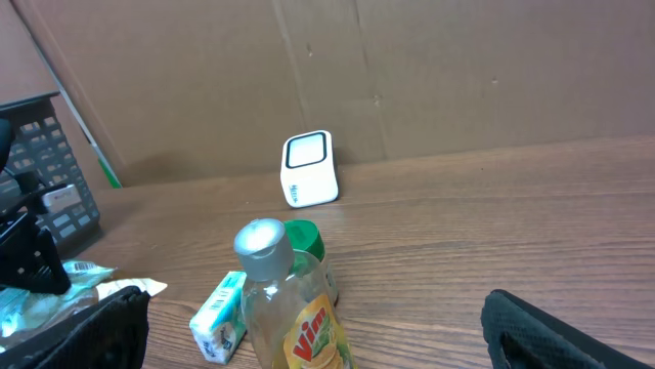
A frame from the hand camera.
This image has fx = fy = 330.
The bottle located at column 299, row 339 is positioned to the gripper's left.
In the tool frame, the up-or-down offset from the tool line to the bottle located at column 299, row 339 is 0.096 m down.
